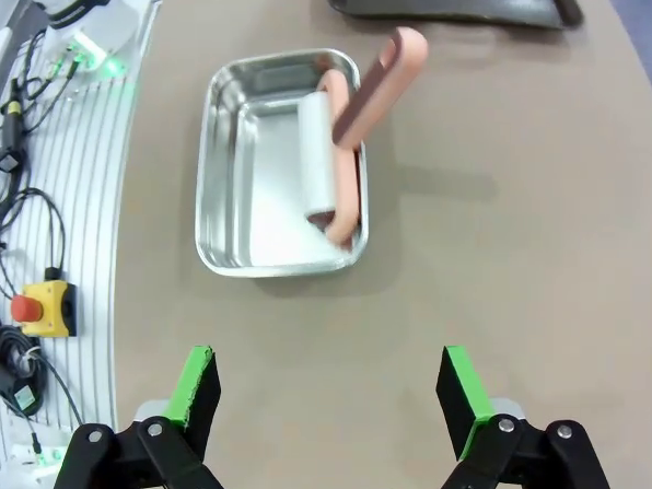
**Question:** Straight-line distance, the yellow box seen at (49, 316) to pixel (41, 381)?
A) 0.13 m
B) 0.04 m
C) 0.07 m
D) 0.02 m
**Answer:** A

**Question:** the depth at pixel (249, 461)?
A) 0.30 m
B) 1.02 m
C) 0.55 m
**Answer:** A

**Question:** How much distance separates the camera from the yellow box seen at (49, 316)?
A) 0.69 m
B) 0.45 m
C) 1.06 m
D) 0.29 m
**Answer:** B

**Question:** Tell me the distance from the viewpoint to pixel (635, 289).
A) 0.16 m
B) 0.28 m
**Answer:** B

**Question:** Hey, which is nearer the camera, pixel (335, 327) or pixel (41, 381)?
A) pixel (335, 327)
B) pixel (41, 381)
**Answer:** A

**Question:** If I'm looking through this camera, how far away is pixel (324, 27)?
A) 0.38 m
B) 0.06 m
C) 0.20 m
D) 0.11 m
**Answer:** A

**Question:** How far away from the viewer does pixel (579, 310) sit?
A) 0.15 m
B) 1.06 m
C) 0.29 m
D) 0.55 m
**Answer:** C

